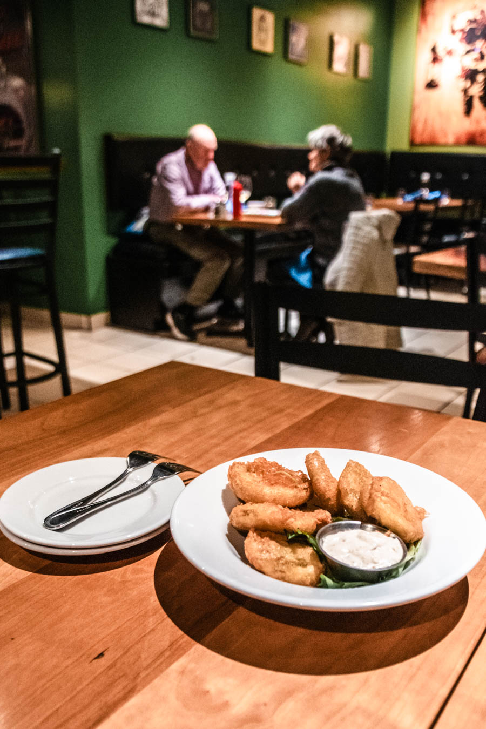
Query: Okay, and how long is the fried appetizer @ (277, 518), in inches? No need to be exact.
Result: The longest visible dimension of the fried appetizer @ (277, 518) is 4 inches.
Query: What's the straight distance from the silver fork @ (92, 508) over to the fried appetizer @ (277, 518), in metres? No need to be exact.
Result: In the real scene, the silver fork @ (92, 508) and the fried appetizer @ (277, 518) are separated by 0.21 metres, point to point.
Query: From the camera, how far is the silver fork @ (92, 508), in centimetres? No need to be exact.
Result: From where the picture was taken, the silver fork @ (92, 508) is about 98 centimetres away.
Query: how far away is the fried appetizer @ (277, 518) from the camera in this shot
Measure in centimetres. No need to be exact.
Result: The depth of the fried appetizer @ (277, 518) is 88 centimetres.
